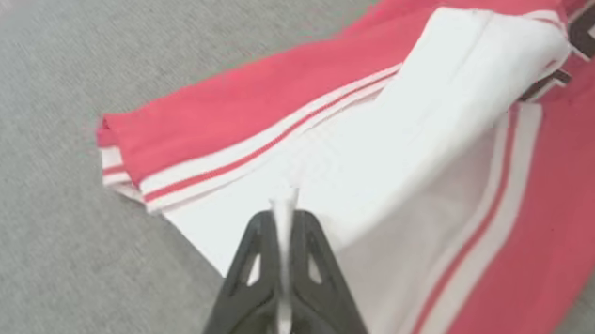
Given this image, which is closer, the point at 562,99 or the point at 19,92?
the point at 562,99

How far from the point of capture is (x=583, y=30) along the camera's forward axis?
0.227 m

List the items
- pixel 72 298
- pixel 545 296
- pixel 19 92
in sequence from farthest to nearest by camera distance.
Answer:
pixel 19 92
pixel 72 298
pixel 545 296

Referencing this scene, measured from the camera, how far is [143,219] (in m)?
0.205

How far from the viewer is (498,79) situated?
162 mm

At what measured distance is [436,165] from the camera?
0.152 metres

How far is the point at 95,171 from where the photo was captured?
0.727ft

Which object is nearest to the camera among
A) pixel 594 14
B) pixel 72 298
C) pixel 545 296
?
pixel 545 296

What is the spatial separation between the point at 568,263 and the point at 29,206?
0.236 metres

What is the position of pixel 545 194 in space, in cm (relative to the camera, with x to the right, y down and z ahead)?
(9.7, 1.1, 18.1)

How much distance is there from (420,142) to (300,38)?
118 millimetres

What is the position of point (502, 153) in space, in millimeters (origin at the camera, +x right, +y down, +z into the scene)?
(80, -5, 182)

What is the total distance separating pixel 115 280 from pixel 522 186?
17.1 centimetres

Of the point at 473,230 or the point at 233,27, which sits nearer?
the point at 473,230

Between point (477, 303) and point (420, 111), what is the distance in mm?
73

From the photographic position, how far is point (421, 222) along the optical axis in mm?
170

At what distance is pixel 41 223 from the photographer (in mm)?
211

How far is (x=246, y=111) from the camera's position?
0.650 feet

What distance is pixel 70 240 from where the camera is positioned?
0.204 meters

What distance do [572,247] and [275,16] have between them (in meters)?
0.184

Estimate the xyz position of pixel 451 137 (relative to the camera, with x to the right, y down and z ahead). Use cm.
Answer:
(5.1, -1.0, 15.5)

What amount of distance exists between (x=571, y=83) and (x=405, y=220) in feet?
0.367

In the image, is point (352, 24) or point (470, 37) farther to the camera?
point (352, 24)
